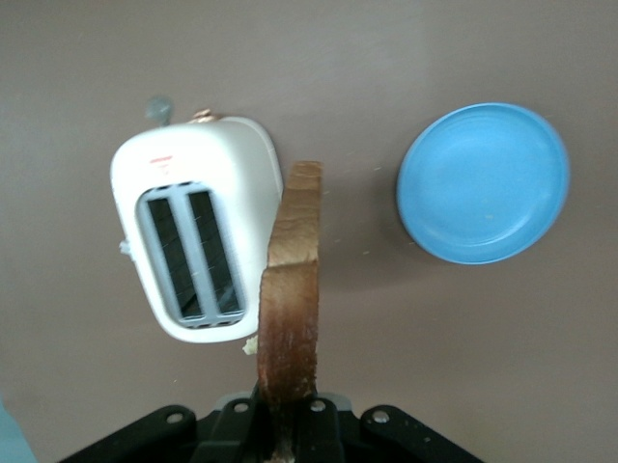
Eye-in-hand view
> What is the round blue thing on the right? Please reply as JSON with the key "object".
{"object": "plate"}
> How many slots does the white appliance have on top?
It has two slots.
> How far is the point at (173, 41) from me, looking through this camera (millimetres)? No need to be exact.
455 mm from the camera.
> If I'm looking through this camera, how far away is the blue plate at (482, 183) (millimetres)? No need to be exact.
I'd say 469 mm.
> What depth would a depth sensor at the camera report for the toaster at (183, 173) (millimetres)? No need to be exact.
Close to 337 mm.
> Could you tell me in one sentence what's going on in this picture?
A black gripper holds a slice of bread over a brownish-grey surface, with a white toaster on the left and a blue plate on the right.
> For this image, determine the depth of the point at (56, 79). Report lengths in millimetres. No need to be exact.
Estimated at 481 mm.
